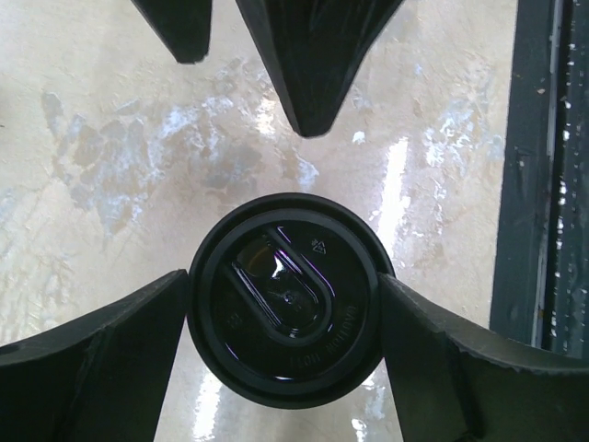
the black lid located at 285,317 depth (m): 0.14
